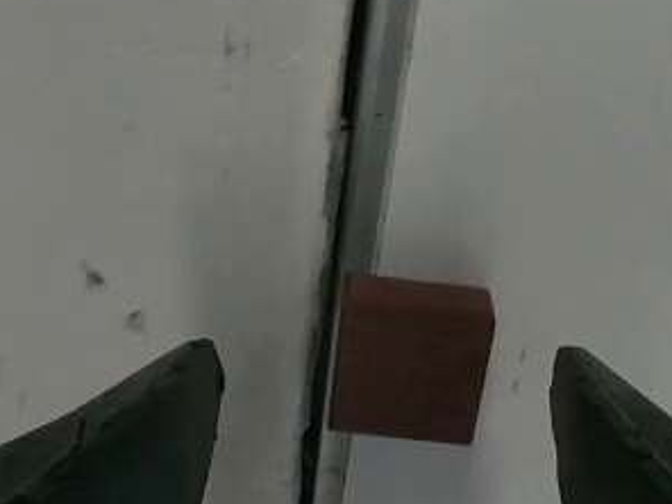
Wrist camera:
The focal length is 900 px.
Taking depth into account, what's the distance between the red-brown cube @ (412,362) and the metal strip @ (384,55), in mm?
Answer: about 59 millimeters
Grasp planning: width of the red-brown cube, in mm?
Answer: about 30 millimeters
